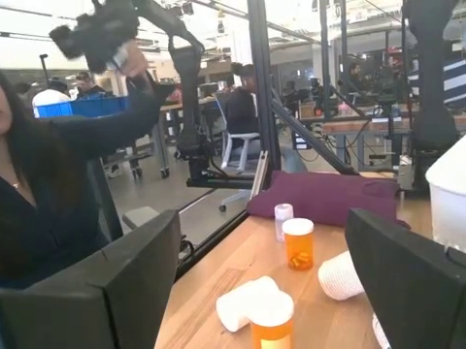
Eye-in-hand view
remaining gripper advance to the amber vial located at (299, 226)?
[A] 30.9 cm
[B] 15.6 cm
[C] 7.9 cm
[A]
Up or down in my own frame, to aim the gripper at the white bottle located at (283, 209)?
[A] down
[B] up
[A]
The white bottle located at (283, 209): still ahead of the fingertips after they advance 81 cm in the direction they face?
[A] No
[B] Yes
[A]
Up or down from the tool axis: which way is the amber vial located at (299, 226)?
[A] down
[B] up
[A]
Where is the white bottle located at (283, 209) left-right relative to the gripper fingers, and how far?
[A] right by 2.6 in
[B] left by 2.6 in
[A]
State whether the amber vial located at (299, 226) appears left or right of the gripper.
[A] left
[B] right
[B]
